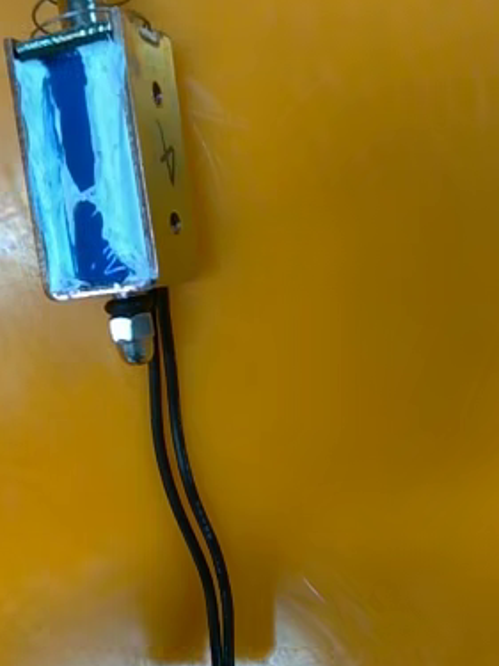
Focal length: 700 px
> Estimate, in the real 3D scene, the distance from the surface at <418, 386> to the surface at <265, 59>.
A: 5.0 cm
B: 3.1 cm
A
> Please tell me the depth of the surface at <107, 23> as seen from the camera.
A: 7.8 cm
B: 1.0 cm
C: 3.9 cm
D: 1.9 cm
A
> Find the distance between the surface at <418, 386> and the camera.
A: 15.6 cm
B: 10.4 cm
B
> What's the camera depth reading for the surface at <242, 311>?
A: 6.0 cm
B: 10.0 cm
B
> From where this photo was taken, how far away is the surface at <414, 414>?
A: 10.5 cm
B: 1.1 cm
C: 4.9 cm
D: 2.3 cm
A
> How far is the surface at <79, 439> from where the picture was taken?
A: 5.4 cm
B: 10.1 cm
B
